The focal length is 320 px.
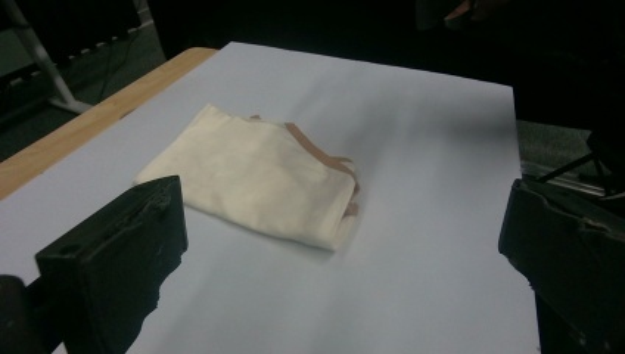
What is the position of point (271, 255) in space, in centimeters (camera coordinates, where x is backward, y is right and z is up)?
(-27.7, -3.4, -6.9)

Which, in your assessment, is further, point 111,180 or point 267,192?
point 111,180

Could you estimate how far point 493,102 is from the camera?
1.499 feet

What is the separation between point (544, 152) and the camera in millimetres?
1345

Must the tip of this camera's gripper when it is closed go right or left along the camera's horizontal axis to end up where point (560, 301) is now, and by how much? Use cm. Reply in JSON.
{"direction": "right", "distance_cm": 4.4}

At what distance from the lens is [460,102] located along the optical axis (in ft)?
1.494

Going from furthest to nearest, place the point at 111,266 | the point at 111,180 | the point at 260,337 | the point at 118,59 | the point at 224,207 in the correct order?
the point at 118,59
the point at 111,180
the point at 224,207
the point at 260,337
the point at 111,266

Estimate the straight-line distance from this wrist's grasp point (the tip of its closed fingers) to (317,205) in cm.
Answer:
18.2

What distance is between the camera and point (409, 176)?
0.348 meters

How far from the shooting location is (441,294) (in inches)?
9.85

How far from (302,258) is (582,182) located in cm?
128.9

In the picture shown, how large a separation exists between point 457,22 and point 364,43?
0.788 m

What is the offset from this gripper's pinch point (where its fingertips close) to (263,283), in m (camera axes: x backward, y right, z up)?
(-0.146, -0.050, -0.080)

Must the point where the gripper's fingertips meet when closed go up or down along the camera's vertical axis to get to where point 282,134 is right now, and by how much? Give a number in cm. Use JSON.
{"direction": "up", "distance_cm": 5.6}

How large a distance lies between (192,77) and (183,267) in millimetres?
353

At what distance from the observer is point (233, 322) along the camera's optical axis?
0.236 m

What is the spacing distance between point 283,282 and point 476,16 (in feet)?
0.980

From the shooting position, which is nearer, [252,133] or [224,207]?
[224,207]

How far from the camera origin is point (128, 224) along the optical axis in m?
0.067

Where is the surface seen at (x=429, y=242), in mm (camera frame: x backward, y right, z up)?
(-286, 106, -59)

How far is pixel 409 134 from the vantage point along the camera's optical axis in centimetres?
40.1

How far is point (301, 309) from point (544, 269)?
19.7 cm

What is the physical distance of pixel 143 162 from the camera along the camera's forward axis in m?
0.367

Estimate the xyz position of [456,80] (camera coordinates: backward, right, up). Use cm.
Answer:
(-50.4, 23.0, 15.2)

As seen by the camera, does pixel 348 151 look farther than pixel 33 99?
No

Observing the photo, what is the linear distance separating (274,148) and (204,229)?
121 mm

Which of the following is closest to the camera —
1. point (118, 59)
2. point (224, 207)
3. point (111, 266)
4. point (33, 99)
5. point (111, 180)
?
point (111, 266)
